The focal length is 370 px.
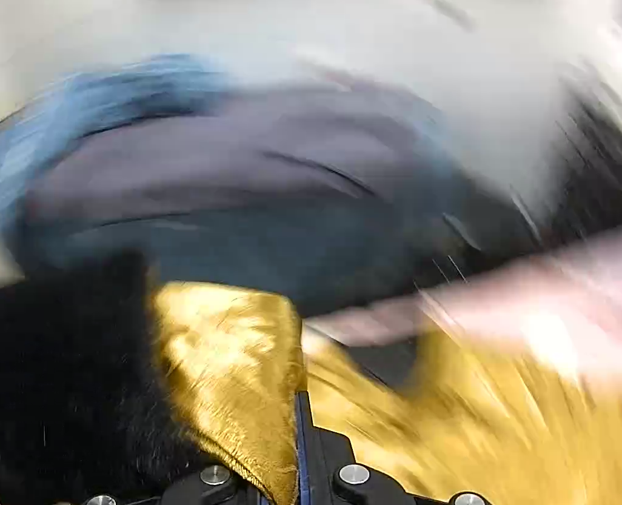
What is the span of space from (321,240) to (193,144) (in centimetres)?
42.4

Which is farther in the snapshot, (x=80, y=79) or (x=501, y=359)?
(x=80, y=79)

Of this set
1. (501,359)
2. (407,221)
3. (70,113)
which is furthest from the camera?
(70,113)

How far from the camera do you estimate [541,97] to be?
112.9 cm

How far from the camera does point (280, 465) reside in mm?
76

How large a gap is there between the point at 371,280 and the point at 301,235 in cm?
21.5

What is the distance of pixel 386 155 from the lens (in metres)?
0.739

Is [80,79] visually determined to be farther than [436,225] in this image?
Yes

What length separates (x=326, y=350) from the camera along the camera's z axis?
37.5cm

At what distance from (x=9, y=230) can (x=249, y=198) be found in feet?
2.953

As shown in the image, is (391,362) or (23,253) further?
(23,253)

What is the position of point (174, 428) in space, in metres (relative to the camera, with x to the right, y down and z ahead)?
(-0.032, 0.041, 0.078)

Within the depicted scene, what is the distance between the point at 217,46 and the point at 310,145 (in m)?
0.894

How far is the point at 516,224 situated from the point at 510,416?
34.87 inches

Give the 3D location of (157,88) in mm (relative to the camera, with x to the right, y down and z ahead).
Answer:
(-527, -604, 1173)

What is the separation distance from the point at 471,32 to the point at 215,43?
3.149ft

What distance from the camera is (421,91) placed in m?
1.248

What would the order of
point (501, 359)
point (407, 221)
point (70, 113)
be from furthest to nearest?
point (70, 113) > point (407, 221) > point (501, 359)

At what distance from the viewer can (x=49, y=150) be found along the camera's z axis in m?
1.043

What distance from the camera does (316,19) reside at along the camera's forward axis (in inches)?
46.13

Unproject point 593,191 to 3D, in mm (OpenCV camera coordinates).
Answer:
(880, -228, 919)

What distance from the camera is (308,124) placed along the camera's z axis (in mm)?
838

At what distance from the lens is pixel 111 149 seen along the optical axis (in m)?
1.047
